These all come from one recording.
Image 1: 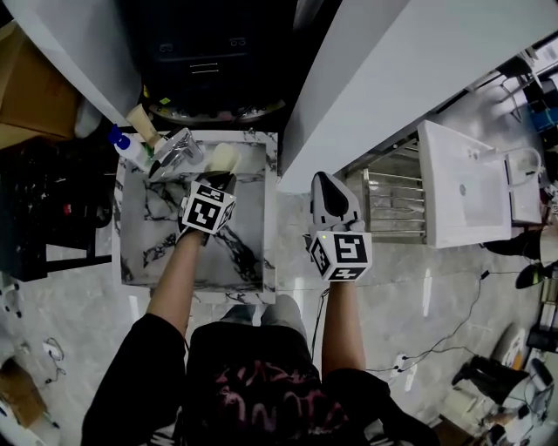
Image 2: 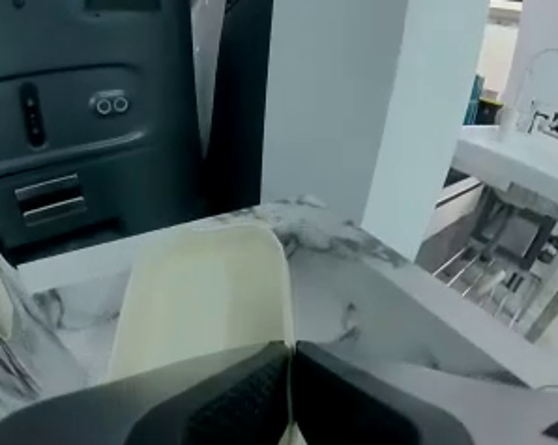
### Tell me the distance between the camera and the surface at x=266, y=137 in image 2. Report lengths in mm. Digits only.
451

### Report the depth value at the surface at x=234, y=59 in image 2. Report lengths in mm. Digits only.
615

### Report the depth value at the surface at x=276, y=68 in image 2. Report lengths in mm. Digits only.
386

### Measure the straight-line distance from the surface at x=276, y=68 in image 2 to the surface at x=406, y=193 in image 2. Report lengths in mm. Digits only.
265

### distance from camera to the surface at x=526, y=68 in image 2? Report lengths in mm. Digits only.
2627

